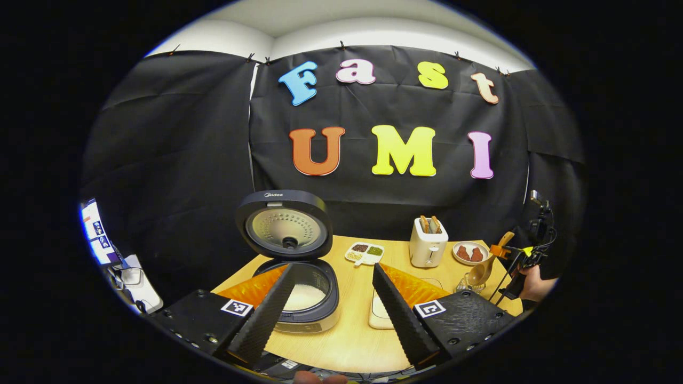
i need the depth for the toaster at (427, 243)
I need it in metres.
0.510 metres.
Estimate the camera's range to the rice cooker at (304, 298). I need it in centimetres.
37.2 centimetres.
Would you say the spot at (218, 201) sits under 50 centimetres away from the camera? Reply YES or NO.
NO.
